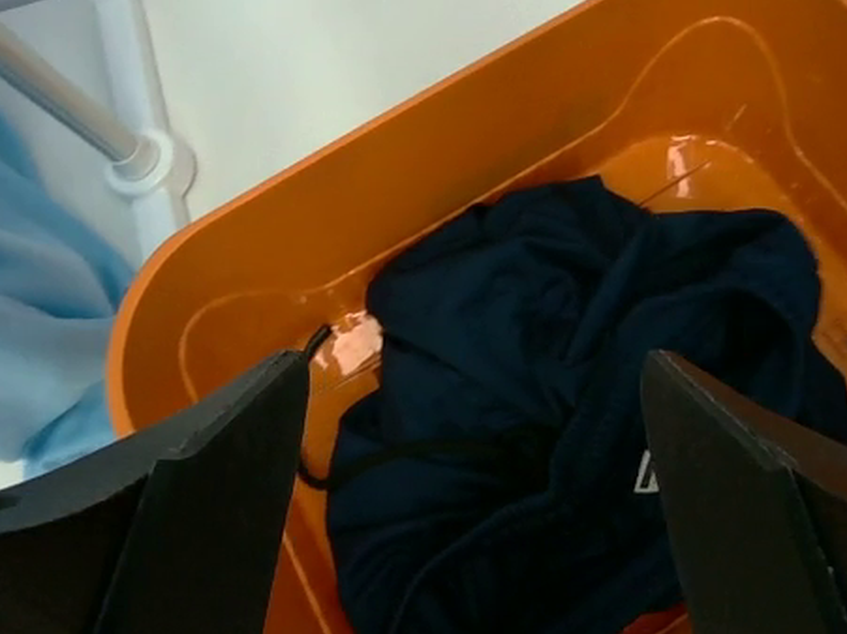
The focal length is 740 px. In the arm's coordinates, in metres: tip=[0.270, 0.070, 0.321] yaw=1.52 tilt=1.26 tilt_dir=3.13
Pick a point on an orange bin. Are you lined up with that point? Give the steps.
Orange bin: pixel (492, 98)
Spot straight below the gripper: (542, 487)
Offset right in the picture ≈ -0.014 m
Offset up in the picture ≈ 0.185 m
Picture right, in the arm's axes = (cos(yaw), sin(yaw)) = (cos(1.52), sin(1.52)) = (0.051, 0.999)
Picture up, in the arm's axes = (-sin(yaw), cos(yaw)) = (-0.999, 0.051)
Move = offset right · picture right + offset up · picture up = -0.014 · (0.051, 0.999) + 0.185 · (-0.999, 0.051) = (-0.186, -0.005) m
Goal = tip + move = (0.270, 0.070) + (-0.186, -0.005) = (0.084, 0.065) m
Length of the move = √((-0.186)² + (-0.005)²) = 0.186 m
Lined up (within 0.02 m)? 0.186 ≥ 0.02, so no
